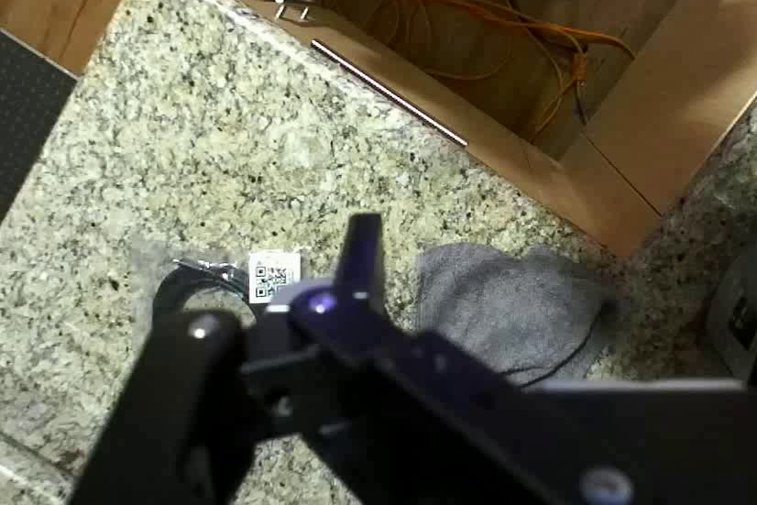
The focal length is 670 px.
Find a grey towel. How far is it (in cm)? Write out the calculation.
Position in the image: (519, 309)
Opposite edges: (418, 310), (610, 319)
Span in pixels = √((610 - 418)² + (319 - 310)²) = 192 px
Physical span ≈ 19.5 cm
Depth = focal length · physical span / span in pixels = 670 · 19.5 / 192 = 68.0 cm
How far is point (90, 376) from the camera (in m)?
0.731
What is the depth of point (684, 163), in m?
0.765
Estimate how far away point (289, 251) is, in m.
0.688
